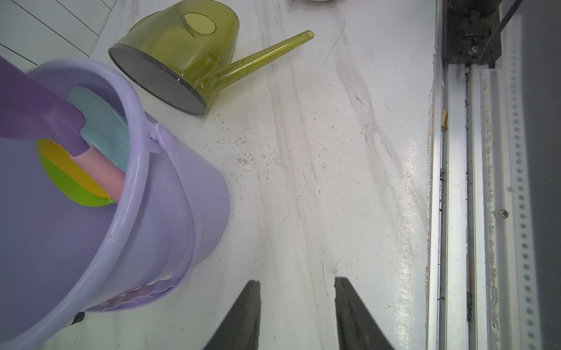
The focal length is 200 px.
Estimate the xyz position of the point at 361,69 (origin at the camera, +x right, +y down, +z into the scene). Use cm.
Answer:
(11.2, -15.8, 31.1)

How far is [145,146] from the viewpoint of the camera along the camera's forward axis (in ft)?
0.434

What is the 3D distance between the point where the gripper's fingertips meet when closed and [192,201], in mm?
111

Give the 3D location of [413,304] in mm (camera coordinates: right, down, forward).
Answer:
(145, 143, 232)

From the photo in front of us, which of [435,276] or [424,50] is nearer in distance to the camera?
[435,276]

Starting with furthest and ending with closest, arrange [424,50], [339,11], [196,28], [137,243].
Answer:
[339,11]
[424,50]
[196,28]
[137,243]

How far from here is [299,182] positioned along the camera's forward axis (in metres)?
0.285

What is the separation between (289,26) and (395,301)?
1.404 feet

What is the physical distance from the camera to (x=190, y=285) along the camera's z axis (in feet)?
0.907

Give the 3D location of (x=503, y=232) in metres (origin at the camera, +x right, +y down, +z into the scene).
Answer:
(0.255, 0.063, 0.234)

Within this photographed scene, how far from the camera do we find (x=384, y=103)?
0.960 ft

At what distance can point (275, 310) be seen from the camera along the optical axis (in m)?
0.252

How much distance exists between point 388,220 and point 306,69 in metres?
0.252

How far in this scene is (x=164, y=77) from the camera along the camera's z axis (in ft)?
0.831

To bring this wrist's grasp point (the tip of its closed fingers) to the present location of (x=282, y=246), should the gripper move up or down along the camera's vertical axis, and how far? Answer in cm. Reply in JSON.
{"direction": "down", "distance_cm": 4.0}

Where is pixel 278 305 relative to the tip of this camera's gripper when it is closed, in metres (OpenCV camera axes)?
(-0.015, 0.105, 0.157)

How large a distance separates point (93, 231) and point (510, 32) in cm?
62.0

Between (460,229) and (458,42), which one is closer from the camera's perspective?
(460,229)

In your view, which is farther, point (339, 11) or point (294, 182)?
point (339, 11)

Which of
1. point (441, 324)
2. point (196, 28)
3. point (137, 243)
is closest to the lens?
point (137, 243)

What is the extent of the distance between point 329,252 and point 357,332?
202 millimetres

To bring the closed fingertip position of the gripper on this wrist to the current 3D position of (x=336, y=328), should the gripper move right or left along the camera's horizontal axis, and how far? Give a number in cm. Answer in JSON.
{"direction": "right", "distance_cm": 5.5}

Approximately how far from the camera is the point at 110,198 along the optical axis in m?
0.230

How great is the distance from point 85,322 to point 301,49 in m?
0.516

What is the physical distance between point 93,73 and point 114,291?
155 mm

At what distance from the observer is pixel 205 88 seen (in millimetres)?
263

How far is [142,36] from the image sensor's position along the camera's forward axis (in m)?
0.255
